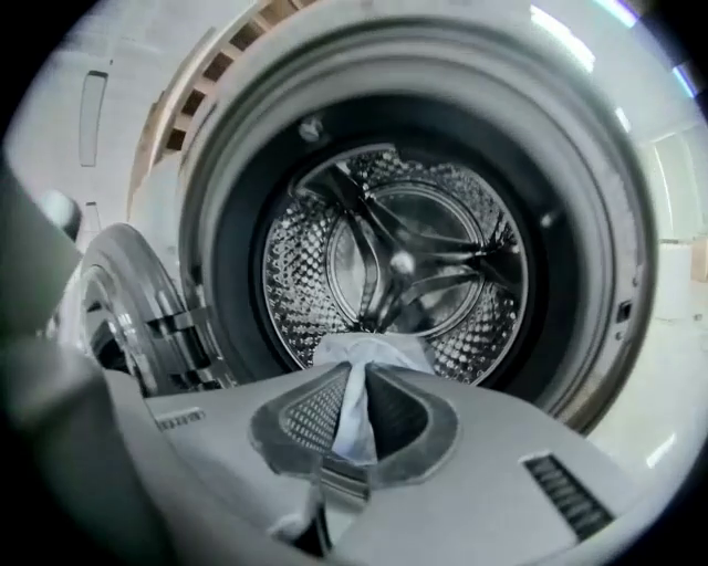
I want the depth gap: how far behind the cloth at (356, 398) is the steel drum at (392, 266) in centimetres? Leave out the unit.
44.2
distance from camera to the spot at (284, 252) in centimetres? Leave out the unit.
41.8
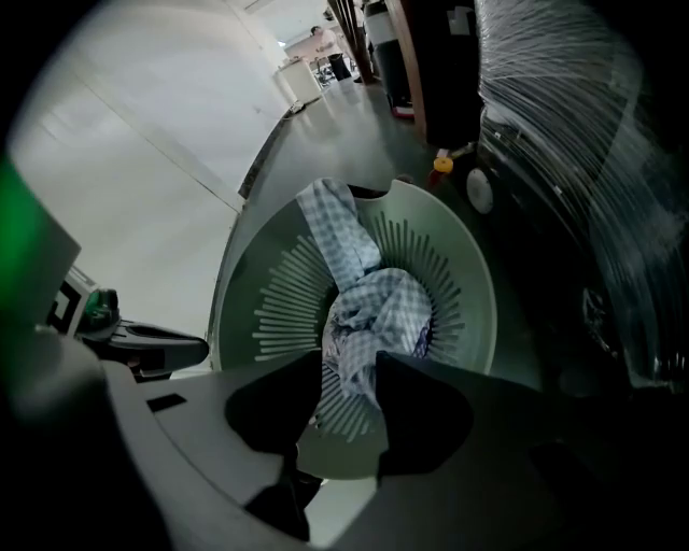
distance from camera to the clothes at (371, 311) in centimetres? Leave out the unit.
31.1
